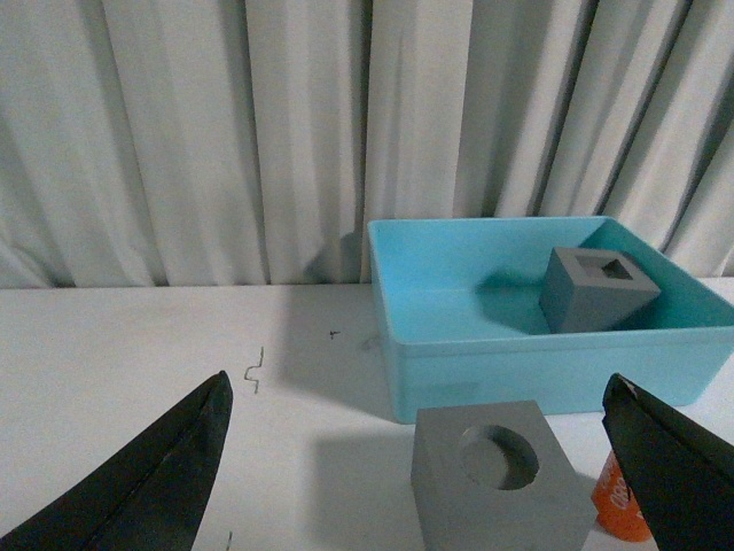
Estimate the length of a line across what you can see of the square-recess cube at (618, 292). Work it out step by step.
Actual size ≈ 12.1 cm
Endpoints: (543, 289), (659, 294)
Size in pixels = √((659 − 543)² + (294 − 289)²) = 116 px
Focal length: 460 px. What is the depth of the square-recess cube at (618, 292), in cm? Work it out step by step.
Depth = focal length × actual size / size in pixels = 460 × 12.1 / 116 = 48.0 cm
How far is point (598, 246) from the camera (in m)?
0.583
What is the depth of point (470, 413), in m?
0.323
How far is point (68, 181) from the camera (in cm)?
53.0
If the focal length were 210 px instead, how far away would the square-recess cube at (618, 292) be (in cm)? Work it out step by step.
Depth = focal length × actual size / size in pixels = 210 × 12.1 / 116 = 21.9 cm
